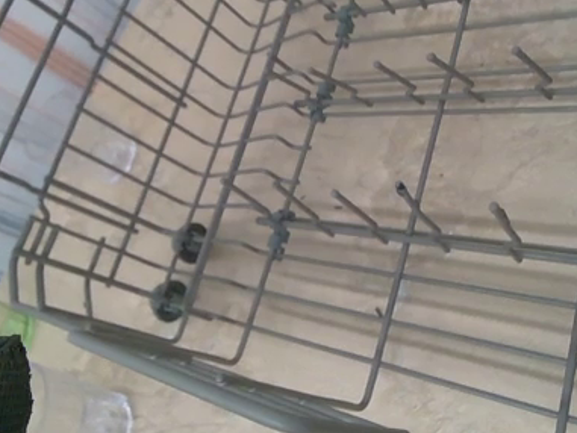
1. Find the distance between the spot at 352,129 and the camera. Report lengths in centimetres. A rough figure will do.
49 centimetres
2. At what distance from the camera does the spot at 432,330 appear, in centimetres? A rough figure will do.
38 centimetres
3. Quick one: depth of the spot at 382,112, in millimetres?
472 millimetres
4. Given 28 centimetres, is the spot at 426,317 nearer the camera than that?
no
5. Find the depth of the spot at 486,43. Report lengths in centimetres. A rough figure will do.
44 centimetres
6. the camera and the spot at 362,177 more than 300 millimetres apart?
yes
